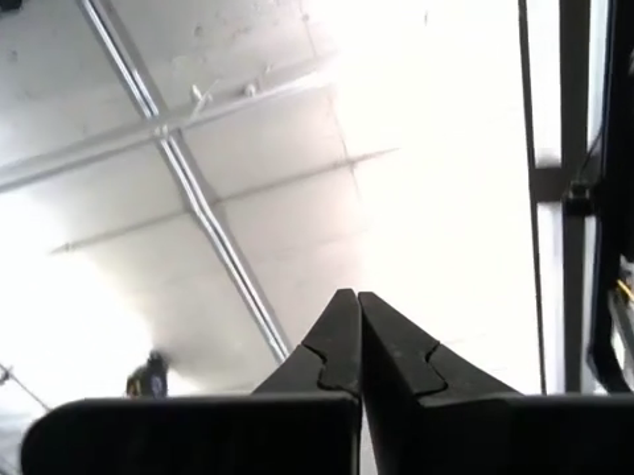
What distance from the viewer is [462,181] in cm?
215.0

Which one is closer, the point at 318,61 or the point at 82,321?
the point at 318,61

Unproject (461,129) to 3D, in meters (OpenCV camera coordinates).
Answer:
(0.690, -0.512, 2.031)

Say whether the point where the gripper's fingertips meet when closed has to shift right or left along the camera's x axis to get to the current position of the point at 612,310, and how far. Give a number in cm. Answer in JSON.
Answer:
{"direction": "right", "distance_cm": 57.5}

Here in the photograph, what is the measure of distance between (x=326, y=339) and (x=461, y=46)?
2070 mm

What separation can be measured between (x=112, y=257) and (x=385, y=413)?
2.672 metres

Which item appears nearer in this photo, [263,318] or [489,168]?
[489,168]

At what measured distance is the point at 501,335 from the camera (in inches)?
100.53

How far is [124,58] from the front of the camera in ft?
6.409

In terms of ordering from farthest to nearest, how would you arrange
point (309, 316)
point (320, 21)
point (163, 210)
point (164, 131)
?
1. point (309, 316)
2. point (163, 210)
3. point (164, 131)
4. point (320, 21)

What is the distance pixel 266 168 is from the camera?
2.199 meters

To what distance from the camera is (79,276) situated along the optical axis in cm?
253.1

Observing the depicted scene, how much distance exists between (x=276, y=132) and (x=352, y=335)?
2.108 metres

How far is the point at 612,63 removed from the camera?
61.3 cm

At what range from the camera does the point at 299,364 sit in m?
0.068

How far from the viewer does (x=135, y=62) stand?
197.7 centimetres

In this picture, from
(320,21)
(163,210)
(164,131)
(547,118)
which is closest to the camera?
(547,118)

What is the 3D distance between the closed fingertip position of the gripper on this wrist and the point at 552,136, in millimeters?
1349

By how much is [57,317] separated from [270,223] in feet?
4.997

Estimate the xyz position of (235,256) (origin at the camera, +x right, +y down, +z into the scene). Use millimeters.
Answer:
(-462, 110, 2449)

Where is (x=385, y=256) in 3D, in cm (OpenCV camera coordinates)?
(38.1, 10.8, 239.3)

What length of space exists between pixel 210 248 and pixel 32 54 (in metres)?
1.233

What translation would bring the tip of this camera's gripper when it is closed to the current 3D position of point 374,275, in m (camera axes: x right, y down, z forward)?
(0.320, 0.196, 2.345)

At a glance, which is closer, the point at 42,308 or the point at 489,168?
the point at 489,168

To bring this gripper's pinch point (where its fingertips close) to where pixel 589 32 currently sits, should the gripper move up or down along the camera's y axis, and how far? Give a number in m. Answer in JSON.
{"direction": "up", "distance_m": 0.518}

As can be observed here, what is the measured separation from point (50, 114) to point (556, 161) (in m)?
2.198

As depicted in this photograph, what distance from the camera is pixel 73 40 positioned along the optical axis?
75.25 inches
